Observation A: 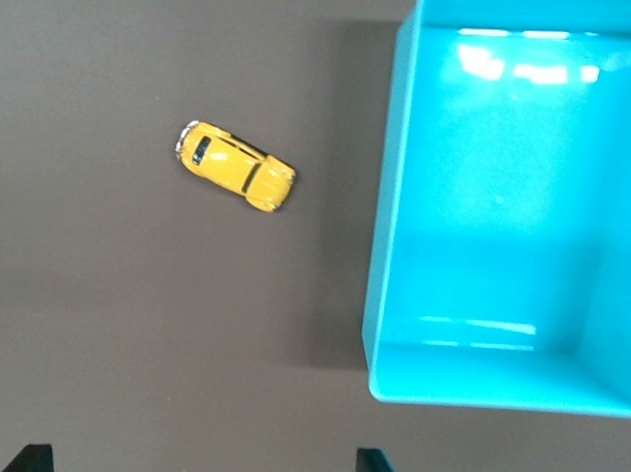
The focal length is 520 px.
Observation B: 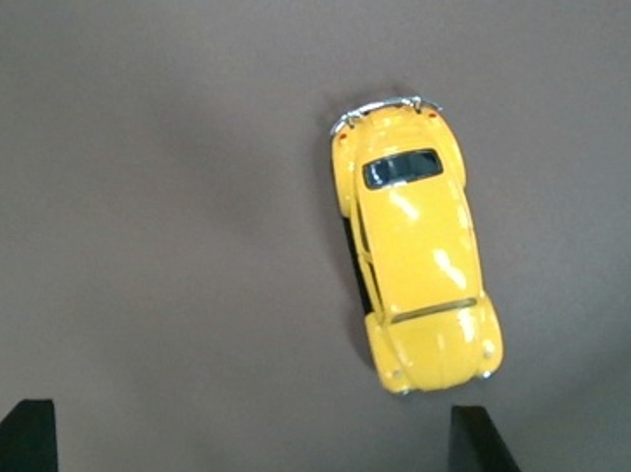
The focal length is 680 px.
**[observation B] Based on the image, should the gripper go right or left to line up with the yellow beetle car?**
right

